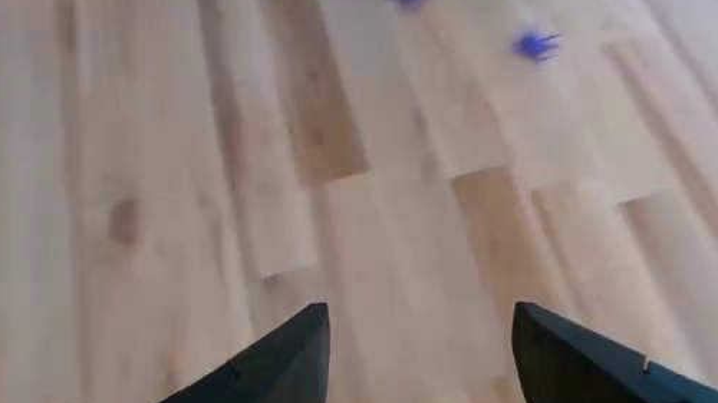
<question>What lateral and vertical jog brings the TCP onto the line toward the purple spider decoration seen at [536, 46] (cm)? Leave out the unit. Count right and up as positive.</question>
<answer>9.3, 6.9</answer>
<question>From where this photo was taken, how far away is the purple spider decoration seen at [536, 46] (cm)? Leave out the unit.</question>
<answer>31.8</answer>
